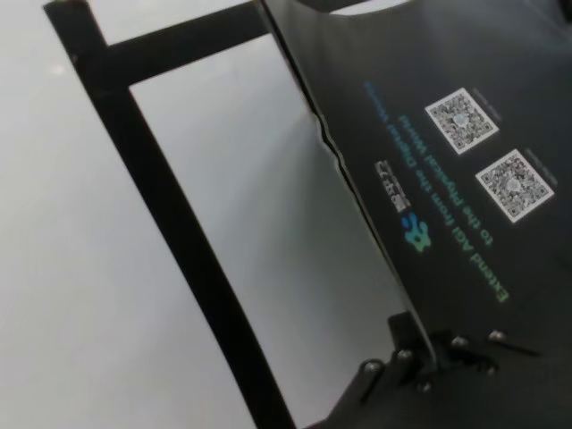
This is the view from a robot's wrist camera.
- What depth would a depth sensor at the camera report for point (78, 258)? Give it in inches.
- 7.7 inches
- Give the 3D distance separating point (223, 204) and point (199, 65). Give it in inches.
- 2.4 inches
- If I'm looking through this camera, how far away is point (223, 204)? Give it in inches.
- 8.7 inches
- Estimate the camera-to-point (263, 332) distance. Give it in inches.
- 8.6 inches
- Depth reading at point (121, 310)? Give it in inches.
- 7.8 inches
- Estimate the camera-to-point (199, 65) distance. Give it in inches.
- 9.0 inches
